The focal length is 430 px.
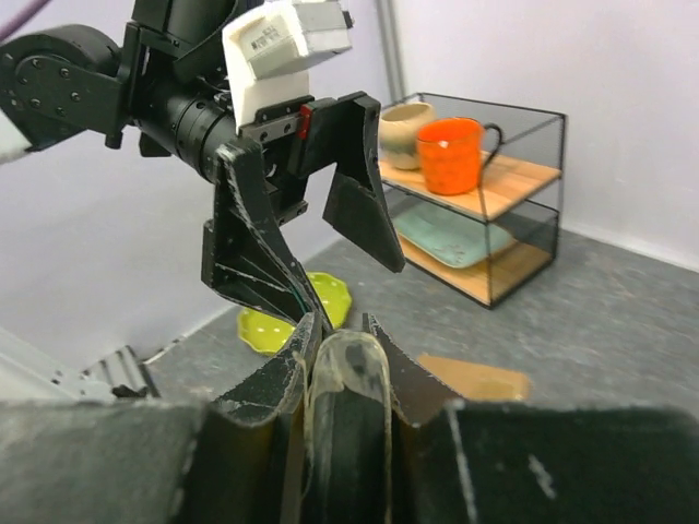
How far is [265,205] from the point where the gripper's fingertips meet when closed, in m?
0.100

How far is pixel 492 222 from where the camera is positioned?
1.852 ft

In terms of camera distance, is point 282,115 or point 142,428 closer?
point 142,428

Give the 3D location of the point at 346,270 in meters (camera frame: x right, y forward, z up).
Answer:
(-0.002, 0.816, -0.014)

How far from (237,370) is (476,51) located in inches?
26.83

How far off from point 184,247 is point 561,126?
0.643 m

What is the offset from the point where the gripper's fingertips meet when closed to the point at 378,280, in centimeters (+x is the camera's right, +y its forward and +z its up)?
(5.7, 62.1, -1.0)

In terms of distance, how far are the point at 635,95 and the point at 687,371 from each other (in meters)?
0.377

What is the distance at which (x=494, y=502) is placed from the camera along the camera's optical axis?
0.037 meters

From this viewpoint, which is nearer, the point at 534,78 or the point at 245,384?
the point at 245,384

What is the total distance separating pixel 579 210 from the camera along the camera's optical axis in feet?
2.464

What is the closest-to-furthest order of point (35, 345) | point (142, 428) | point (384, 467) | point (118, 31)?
point (142, 428) → point (384, 467) → point (118, 31) → point (35, 345)

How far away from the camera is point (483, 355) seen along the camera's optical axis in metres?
0.590

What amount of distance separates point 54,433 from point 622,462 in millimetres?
43

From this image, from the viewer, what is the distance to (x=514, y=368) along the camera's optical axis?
0.561m

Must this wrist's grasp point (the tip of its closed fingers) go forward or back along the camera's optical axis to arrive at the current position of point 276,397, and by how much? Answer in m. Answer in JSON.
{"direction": "back", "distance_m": 0.066}

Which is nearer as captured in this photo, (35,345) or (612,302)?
(612,302)

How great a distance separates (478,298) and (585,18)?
0.425 m

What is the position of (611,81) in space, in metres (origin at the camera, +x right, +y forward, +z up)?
(0.380, 0.609, 0.262)

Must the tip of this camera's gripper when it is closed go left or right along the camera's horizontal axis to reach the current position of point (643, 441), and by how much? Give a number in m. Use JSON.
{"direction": "right", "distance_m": 0.025}

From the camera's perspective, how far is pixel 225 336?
2.428ft

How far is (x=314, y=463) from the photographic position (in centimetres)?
9.1

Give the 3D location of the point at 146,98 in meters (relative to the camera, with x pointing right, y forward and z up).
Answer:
(-0.133, 0.282, 0.109)

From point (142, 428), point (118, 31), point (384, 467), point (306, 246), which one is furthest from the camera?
point (306, 246)

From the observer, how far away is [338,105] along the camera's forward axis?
27.0cm

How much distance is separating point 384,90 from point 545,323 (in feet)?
1.967

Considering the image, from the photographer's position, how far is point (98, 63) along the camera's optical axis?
261mm
